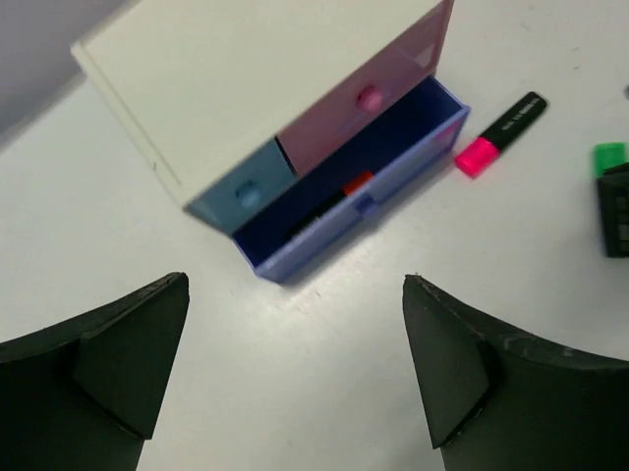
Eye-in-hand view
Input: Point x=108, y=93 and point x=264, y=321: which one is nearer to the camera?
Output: Point x=108, y=93
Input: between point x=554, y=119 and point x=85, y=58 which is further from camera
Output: Point x=554, y=119
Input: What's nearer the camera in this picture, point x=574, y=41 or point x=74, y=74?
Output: Point x=574, y=41
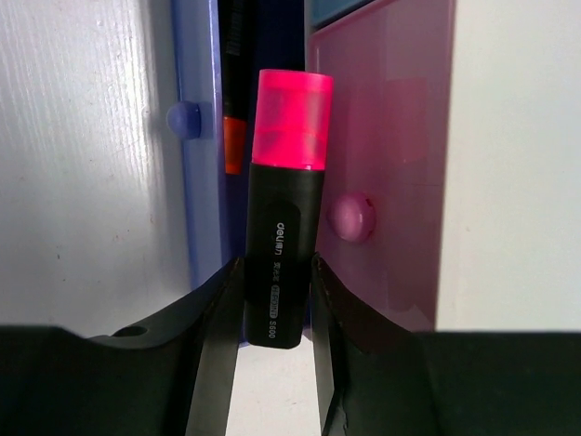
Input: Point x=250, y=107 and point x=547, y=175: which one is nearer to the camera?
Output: Point x=547, y=175
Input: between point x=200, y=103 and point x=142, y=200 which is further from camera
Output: Point x=142, y=200
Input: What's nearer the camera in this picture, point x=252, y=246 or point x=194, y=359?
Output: Point x=194, y=359
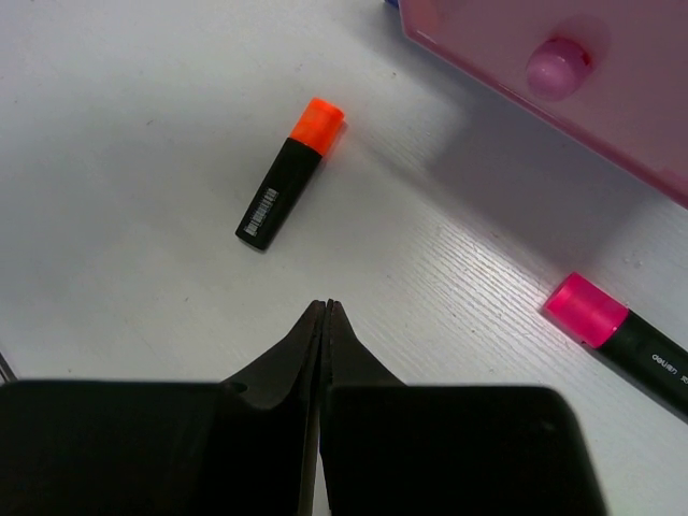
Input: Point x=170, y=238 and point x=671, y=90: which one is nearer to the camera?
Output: Point x=671, y=90
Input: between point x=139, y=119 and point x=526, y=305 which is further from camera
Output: Point x=139, y=119
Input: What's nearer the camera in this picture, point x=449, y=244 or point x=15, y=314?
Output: Point x=449, y=244
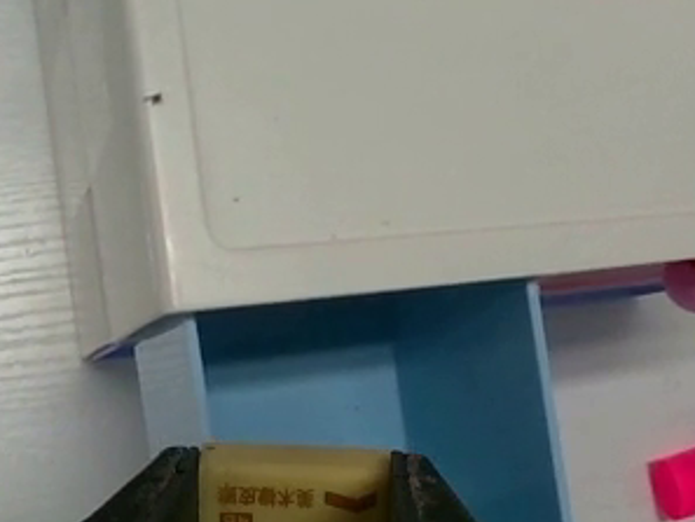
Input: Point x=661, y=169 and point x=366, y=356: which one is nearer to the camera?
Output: Point x=661, y=169
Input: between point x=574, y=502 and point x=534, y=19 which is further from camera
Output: Point x=574, y=502
